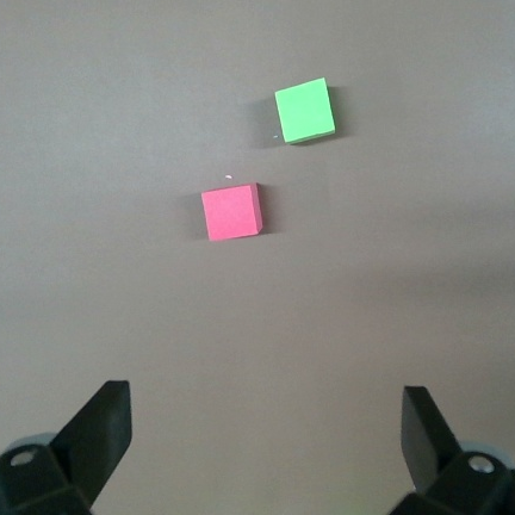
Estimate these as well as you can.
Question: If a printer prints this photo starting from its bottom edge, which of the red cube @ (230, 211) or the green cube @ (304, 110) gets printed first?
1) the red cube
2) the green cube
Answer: 1) the red cube

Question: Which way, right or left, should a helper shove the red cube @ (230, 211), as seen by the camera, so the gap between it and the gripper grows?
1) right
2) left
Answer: 2) left

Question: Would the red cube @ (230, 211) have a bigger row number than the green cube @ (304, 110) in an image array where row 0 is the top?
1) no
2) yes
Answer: 2) yes

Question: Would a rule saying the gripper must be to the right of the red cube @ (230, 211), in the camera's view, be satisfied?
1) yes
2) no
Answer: 1) yes

